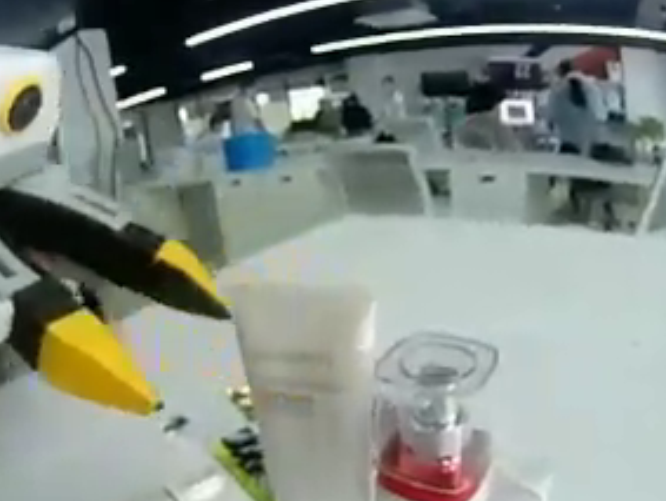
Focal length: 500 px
Looking at point (241,384) and the white tube near (311,429), the one further back is point (241,384).
Looking at point (627,488) and point (373,97), the one further back is point (373,97).
The camera sees point (208,226) at a depth of 3.673 m.
Straight-line distance, point (627,488) to the white tube near (311,429): 0.264 m.
Of the two, point (533,302) and point (455,76), the farther is point (455,76).
